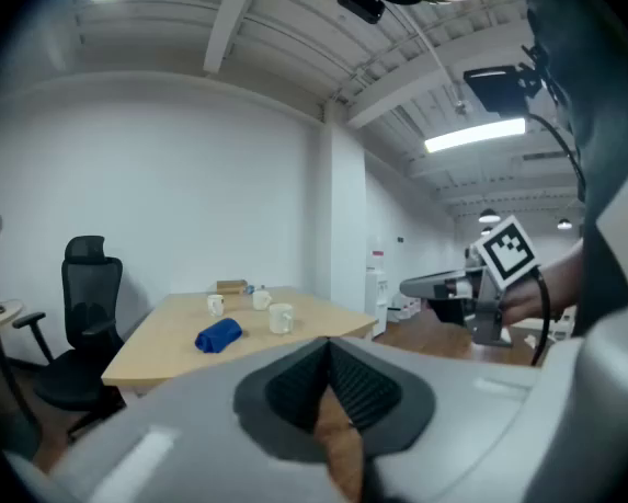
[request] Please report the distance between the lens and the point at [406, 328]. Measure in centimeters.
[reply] 205.5 cm.
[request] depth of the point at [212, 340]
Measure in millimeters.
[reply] 394 mm.
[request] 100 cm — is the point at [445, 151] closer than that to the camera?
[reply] No.
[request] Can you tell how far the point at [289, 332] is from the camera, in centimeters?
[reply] 58.6 cm.
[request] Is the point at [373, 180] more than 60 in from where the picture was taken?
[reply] Yes.
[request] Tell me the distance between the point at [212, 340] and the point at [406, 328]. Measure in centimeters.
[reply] 247.3 cm.
